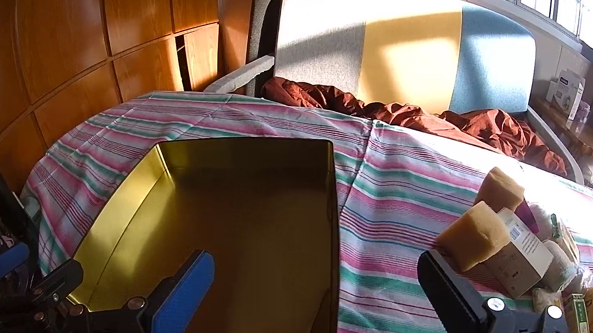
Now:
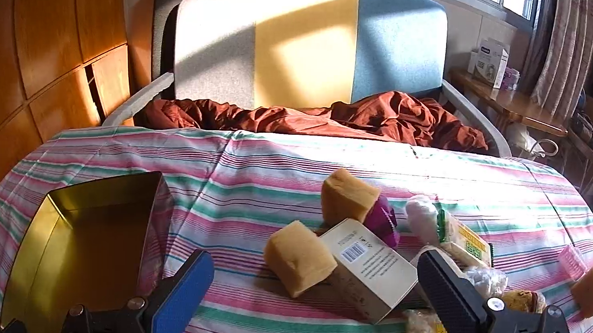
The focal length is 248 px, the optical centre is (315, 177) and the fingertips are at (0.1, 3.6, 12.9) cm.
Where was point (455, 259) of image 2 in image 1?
[565, 252]
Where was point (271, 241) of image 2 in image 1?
[466, 215]
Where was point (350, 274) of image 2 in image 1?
[515, 249]
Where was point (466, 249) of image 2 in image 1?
[570, 247]
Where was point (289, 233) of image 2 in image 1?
[480, 209]
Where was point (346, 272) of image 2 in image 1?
[511, 248]
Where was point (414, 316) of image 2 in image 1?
[541, 293]
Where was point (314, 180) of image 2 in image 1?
[456, 176]
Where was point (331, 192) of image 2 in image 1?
[494, 183]
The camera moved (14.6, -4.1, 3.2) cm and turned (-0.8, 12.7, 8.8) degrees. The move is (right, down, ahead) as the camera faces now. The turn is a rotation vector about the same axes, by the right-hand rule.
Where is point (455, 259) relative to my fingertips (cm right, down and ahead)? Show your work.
Same point in image 1: (565, 252)
Lens distortion: too large to triangulate
Depth by eye ≈ 24.7 cm
Right of the camera ≈ 16.6 cm
Down from the camera ≈ 9.7 cm
From the fingertips = (right, down, depth) − fingertips = (16.6, 9.7, 24.7) − (0.1, 3.6, 12.9) = (16.5, 6.1, 11.8) cm
Is that point where the fingertips would close? no
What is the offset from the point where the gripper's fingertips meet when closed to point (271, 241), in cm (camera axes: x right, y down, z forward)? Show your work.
Same point in image 1: (466, 215)
Lens distortion: too large to triangulate
Depth by eye ≈ 21.1 cm
Right of the camera ≈ -3.8 cm
Down from the camera ≈ 5.6 cm
From the fingertips = (right, down, depth) − fingertips = (-3.8, 5.6, 21.1) − (0.1, 3.6, 12.9) = (-3.9, 2.0, 8.2) cm
Is that point where the fingertips would close? no
